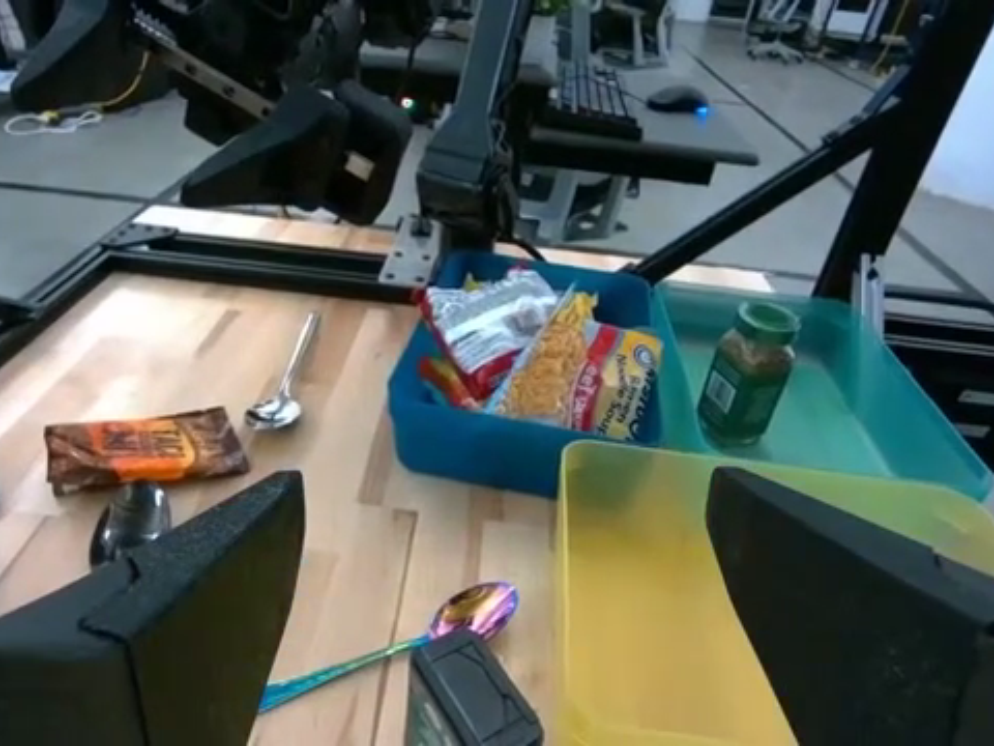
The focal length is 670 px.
- In a horizontally flipped, selfie-style version of this photo, is the green jar on the right or left?
= left
- Want the green jar closer to the image centre? Push it from which side, left or right?
= right
